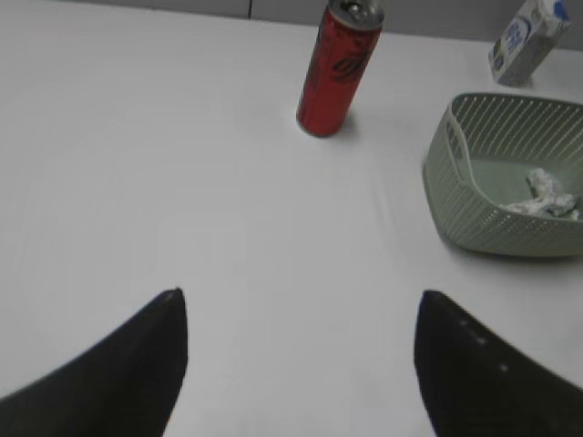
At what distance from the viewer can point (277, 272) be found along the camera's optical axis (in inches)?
16.30

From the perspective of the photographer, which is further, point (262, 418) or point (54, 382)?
point (262, 418)

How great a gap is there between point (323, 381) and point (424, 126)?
1.115 ft

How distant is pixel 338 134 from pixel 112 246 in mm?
275

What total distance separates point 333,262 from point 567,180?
0.30 metres

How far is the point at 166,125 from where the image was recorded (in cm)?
48.3

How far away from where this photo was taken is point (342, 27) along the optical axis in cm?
39.7

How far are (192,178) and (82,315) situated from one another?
0.530ft

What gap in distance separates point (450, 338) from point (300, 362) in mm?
296

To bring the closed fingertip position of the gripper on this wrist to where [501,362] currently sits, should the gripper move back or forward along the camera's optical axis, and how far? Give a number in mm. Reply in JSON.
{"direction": "back", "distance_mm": 37}

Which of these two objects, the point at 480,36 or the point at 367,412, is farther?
the point at 480,36

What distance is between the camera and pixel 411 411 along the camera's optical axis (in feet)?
1.20

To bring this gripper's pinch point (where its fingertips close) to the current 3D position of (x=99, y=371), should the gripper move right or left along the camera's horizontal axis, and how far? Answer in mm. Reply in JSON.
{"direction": "left", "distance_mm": 36}

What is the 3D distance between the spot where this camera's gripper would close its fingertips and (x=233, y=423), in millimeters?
258

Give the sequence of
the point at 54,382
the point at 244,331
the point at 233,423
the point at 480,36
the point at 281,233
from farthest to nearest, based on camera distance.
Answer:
the point at 480,36
the point at 281,233
the point at 244,331
the point at 233,423
the point at 54,382

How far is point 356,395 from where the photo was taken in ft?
1.20

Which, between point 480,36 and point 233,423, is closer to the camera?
point 233,423

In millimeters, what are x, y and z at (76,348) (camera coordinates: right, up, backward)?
(-167, -110, -347)

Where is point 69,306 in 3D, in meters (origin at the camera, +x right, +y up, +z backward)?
(-0.181, -0.081, -0.363)

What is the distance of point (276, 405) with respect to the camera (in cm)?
35.0

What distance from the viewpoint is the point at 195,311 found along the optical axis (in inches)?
14.97

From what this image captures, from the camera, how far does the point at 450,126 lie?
1.481 ft

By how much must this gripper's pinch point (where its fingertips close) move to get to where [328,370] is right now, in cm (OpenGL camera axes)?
(2.6, -10.5, -25.2)

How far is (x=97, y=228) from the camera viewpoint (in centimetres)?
40.4

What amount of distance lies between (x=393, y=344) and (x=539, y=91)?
0.46m

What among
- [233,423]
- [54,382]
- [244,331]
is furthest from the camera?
[244,331]

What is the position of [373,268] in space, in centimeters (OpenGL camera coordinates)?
(7.7, -6.1, -43.5)
